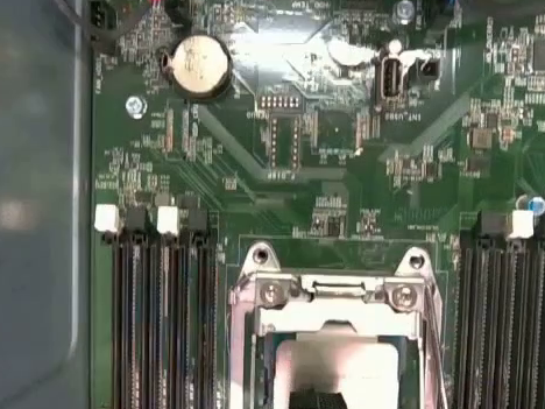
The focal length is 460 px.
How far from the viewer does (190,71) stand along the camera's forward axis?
0.542ft

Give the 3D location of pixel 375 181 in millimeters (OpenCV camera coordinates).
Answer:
(37, -8, 166)

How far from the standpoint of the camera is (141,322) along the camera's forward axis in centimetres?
16.9

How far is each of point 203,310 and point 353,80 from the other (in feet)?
0.33

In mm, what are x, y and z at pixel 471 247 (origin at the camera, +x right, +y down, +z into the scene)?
(71, 15, 161)

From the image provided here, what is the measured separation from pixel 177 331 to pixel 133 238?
38mm

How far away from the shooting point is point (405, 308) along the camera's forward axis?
0.16m

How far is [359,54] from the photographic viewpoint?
0.550 feet

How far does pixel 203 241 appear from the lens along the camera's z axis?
0.16 m

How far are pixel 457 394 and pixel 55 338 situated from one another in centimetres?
14.2

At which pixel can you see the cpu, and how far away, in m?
(360, 373), 0.157 m

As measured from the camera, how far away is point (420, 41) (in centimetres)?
16.6

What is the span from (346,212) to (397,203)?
0.02 metres

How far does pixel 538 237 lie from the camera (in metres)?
0.15

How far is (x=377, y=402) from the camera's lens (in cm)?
15.6
